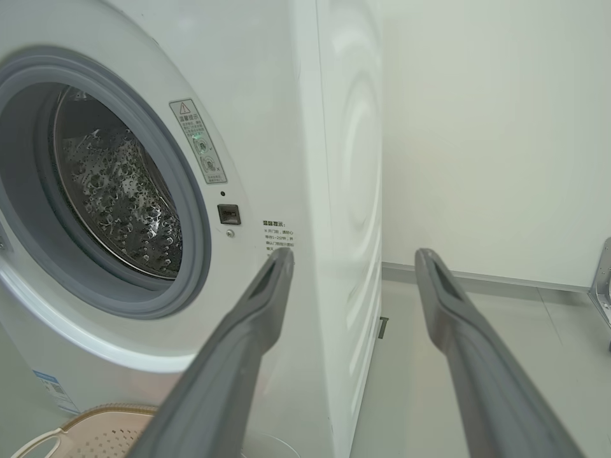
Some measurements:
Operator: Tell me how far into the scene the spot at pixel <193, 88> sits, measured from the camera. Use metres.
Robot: 0.268 metres
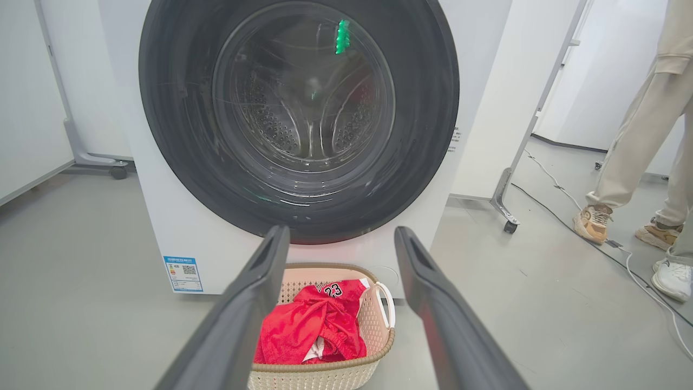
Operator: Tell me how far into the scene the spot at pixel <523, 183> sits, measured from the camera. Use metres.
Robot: 1.661 metres
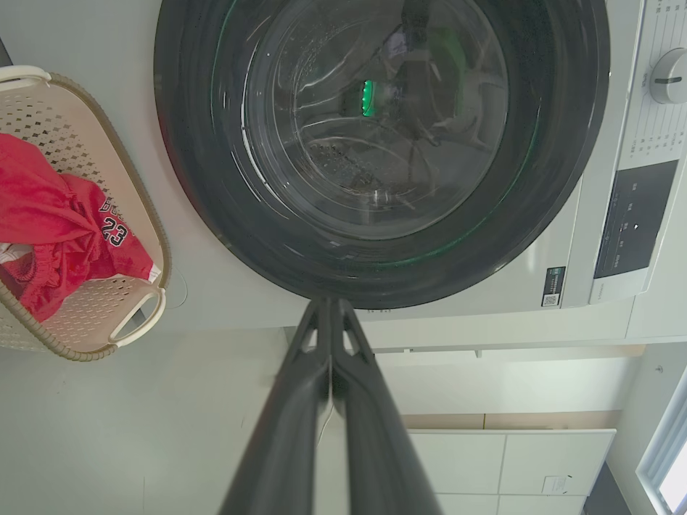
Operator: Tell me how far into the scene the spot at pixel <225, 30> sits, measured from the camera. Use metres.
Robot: 0.364 metres
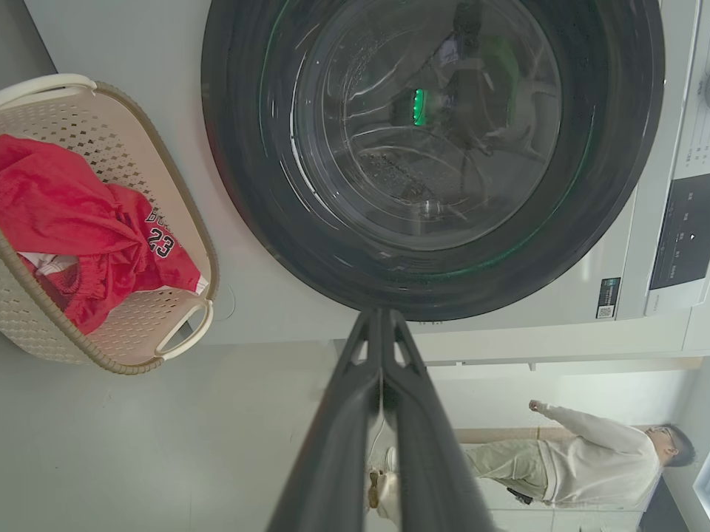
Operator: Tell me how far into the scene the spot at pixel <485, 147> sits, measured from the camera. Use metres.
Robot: 0.435 metres
